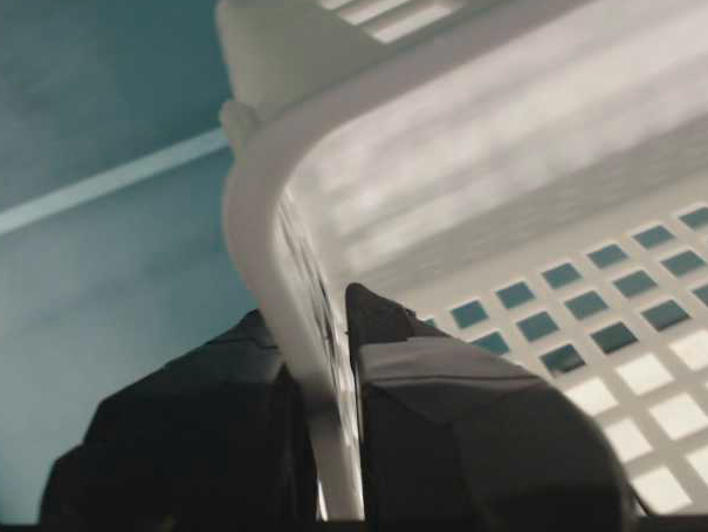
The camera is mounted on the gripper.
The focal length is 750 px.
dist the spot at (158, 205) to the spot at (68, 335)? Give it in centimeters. About 12.0 cm
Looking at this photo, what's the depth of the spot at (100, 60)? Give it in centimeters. About 44.1 cm
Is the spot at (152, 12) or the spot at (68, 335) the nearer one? The spot at (152, 12)
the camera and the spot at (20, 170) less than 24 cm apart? No
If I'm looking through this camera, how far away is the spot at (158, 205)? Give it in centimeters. About 49.0 cm
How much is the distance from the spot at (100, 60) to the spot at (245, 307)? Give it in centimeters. About 19.7 cm
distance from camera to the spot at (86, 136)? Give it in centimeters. About 46.0 cm
